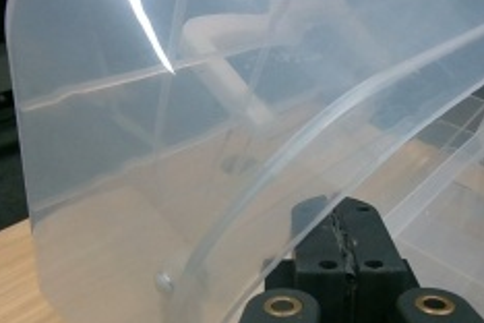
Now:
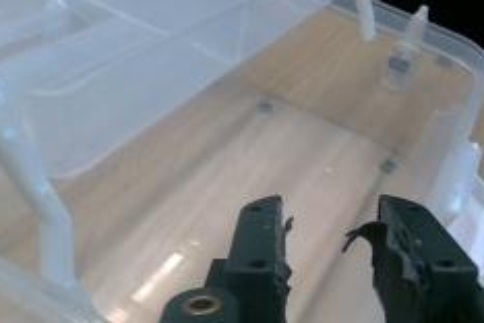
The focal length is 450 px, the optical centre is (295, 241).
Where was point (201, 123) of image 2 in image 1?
hidden
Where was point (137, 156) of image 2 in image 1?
out of view
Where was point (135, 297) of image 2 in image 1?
out of view
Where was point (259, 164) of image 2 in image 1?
out of view
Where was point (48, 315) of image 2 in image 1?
out of view
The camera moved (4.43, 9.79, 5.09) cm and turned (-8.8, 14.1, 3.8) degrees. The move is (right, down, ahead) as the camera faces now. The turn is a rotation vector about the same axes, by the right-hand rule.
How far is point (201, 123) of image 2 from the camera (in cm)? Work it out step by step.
Same point in image 1: hidden, so can't triangulate
Depth ≈ 36.3 cm
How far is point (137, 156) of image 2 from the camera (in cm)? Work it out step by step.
Same point in image 1: out of view, so can't triangulate
Depth ≈ 32.1 cm
